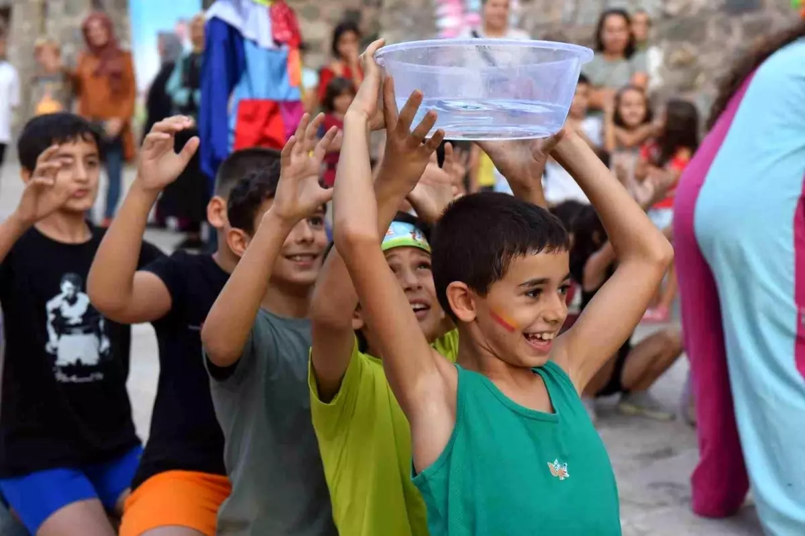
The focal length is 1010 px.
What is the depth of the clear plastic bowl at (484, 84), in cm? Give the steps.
Edges: (376, 58), (592, 58)
Actual span: about 37.8 cm
Span in the image = 592 - 376 = 216 px
Distance = focal length * actual span / span in the image = 1010 * 37.8 / 216 = 176.8 cm
